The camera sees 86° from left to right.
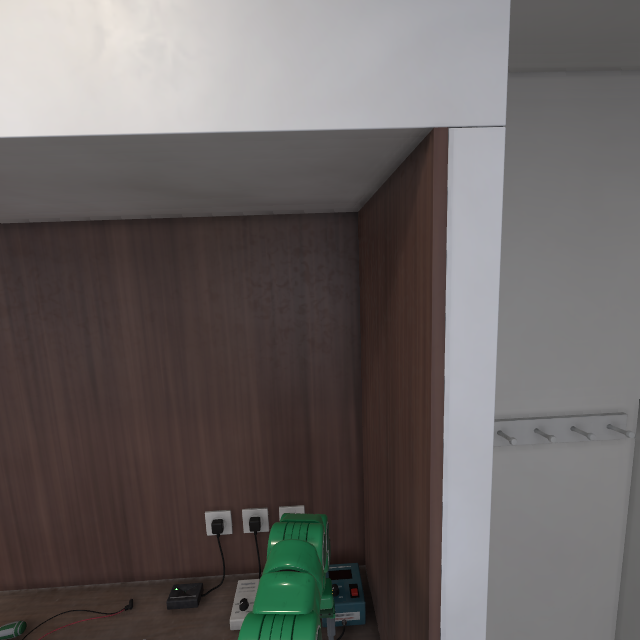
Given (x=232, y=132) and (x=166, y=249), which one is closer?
(x=232, y=132)

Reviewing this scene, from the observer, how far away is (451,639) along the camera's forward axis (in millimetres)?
516

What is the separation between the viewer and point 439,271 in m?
0.432

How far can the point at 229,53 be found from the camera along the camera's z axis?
1.271 ft

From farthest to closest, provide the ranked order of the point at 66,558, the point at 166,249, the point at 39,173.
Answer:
the point at 66,558
the point at 166,249
the point at 39,173

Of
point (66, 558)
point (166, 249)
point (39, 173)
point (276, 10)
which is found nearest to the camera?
point (276, 10)

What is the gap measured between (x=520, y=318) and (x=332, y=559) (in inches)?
40.12

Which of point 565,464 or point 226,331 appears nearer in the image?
point 226,331

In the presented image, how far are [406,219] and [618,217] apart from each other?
0.969m

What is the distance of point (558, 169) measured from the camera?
1.030m

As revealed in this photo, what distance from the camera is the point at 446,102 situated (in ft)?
1.328

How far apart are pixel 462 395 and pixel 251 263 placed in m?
0.723

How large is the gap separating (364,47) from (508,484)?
1.327 m

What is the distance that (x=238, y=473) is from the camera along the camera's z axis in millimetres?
1096

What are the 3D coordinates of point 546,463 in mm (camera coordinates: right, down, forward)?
(781, 495, 1172)

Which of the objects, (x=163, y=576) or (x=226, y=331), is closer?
(x=226, y=331)

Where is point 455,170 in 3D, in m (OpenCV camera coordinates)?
(0.166, -0.183, 0.417)

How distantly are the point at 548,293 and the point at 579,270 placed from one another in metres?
0.119

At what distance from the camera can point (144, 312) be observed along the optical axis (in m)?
1.009

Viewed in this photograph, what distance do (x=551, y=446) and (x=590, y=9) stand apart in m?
1.207

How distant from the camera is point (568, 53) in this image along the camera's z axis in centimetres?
90.4

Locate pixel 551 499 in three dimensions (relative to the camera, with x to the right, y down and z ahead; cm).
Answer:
(81.3, 63.0, 119.3)

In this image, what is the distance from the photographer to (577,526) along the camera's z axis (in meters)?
1.213
